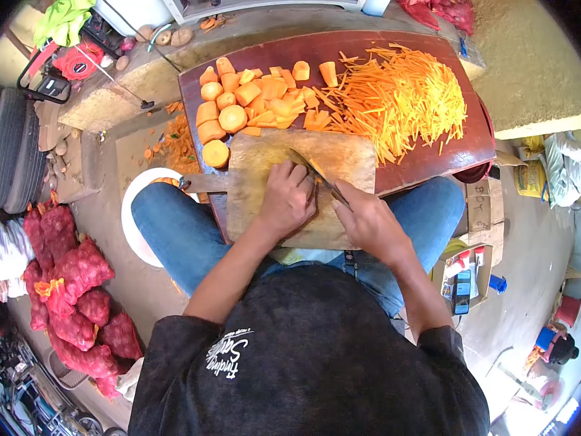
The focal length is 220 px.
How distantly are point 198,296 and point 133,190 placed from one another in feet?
2.060

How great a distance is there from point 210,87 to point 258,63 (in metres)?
0.137

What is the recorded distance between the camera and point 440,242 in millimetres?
403

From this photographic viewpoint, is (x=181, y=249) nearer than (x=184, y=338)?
No

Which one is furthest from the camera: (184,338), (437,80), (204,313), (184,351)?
(437,80)

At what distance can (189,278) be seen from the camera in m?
0.401

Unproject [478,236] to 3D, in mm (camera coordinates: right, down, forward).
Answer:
(1082, 91, 937)

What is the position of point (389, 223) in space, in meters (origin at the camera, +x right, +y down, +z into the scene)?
(0.147, 0.007, 0.307)

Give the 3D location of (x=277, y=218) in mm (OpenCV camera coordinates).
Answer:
(-22, 1, 372)

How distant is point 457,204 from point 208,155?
540 mm

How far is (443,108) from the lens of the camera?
0.409m

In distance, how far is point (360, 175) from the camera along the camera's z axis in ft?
1.411

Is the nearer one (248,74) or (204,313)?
(204,313)

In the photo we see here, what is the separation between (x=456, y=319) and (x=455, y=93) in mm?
714

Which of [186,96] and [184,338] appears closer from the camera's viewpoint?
[184,338]

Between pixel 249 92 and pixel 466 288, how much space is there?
901 millimetres

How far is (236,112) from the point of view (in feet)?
1.297

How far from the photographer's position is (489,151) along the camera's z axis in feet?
1.518

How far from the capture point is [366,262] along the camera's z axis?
0.459m

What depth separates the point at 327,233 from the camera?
44.2cm

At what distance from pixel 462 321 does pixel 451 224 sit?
113.4 centimetres

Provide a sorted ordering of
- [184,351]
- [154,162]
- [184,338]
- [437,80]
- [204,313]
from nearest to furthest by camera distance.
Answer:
[184,351] → [184,338] → [204,313] → [437,80] → [154,162]

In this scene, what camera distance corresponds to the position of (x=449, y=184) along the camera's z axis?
0.408 metres
